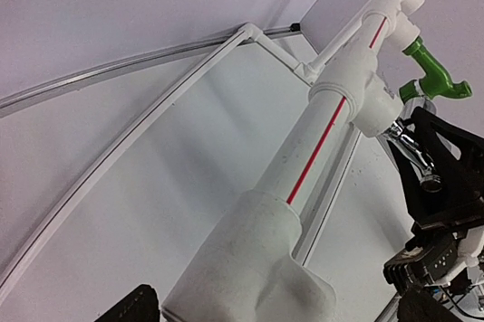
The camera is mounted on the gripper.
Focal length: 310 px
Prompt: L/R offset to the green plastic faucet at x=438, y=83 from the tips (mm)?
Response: Roughly 173 mm to the right for the green plastic faucet at x=438, y=83.

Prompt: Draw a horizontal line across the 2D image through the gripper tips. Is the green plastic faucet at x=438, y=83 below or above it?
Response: The green plastic faucet at x=438, y=83 appears above the gripper tips in the 2D image.

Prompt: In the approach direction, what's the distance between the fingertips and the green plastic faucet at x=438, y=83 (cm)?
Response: Approximately 25.0 cm.

